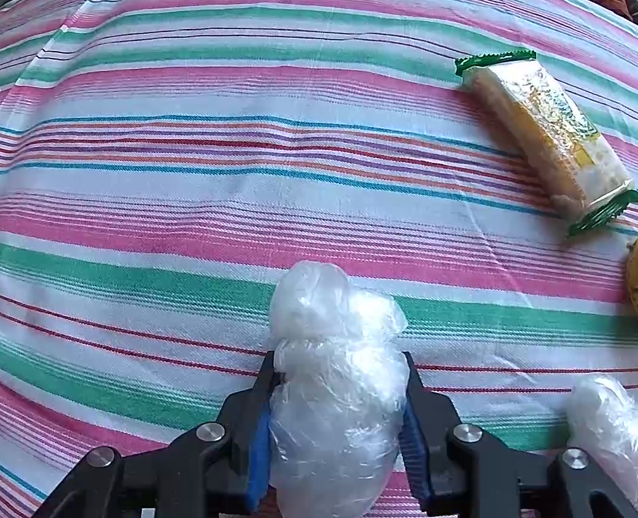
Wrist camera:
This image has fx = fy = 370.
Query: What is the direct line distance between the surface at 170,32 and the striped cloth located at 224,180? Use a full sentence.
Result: The striped cloth located at 224,180 lies at a distance from the surface at 170,32 of about 132 mm.
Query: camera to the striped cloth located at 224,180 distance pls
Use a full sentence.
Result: Relative to the camera, the striped cloth located at 224,180 sits at a depth of 150 mm.
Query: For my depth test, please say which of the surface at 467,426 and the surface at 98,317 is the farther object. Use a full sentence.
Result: Between the surface at 98,317 and the surface at 467,426, the one that lies farther from the camera is the surface at 98,317.
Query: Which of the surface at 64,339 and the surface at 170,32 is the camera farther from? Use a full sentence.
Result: From the camera's viewpoint, the farther of the surface at 64,339 and the surface at 170,32 is the surface at 170,32.
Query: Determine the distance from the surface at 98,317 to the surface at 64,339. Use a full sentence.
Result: The actual distance between the surface at 98,317 and the surface at 64,339 is close to 20 mm.
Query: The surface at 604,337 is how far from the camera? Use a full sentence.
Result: The camera sees the surface at 604,337 at a depth of 125 mm.
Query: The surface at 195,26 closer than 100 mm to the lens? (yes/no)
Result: no
